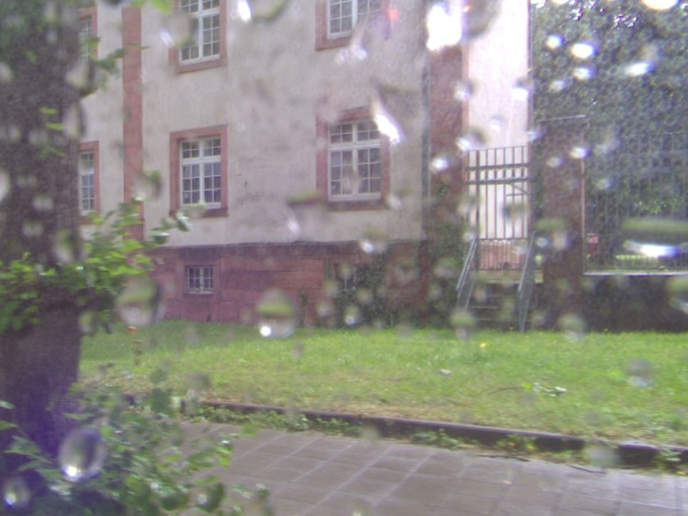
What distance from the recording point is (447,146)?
1484 centimetres

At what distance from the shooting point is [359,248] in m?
15.4

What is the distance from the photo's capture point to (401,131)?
15226 millimetres

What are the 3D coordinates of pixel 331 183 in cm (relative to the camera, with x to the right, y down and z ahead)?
(-30, -155, 1592)

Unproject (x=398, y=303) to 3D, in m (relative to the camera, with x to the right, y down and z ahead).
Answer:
(1.03, 0.89, 15.16)

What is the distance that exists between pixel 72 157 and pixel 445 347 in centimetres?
785

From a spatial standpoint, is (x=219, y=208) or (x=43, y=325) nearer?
(x=43, y=325)

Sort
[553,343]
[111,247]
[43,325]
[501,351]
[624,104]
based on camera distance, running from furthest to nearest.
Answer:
1. [624,104]
2. [553,343]
3. [501,351]
4. [111,247]
5. [43,325]

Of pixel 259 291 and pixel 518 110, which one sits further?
pixel 518 110

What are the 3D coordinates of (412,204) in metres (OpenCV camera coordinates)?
(1.30, -1.03, 15.11)

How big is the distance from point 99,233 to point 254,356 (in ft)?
20.9

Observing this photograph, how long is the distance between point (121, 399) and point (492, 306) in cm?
882

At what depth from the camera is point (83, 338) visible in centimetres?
304

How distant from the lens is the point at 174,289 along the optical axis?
55.7 feet

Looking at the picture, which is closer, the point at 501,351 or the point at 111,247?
the point at 111,247

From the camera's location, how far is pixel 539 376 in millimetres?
7809

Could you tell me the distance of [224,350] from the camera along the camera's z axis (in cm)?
996

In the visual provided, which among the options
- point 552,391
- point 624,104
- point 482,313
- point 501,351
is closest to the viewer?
point 552,391

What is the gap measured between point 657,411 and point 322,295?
32.1ft

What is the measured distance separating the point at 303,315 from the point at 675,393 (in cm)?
956

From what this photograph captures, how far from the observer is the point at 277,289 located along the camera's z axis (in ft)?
52.7

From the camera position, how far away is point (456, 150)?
14.8 meters

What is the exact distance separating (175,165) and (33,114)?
14553 mm
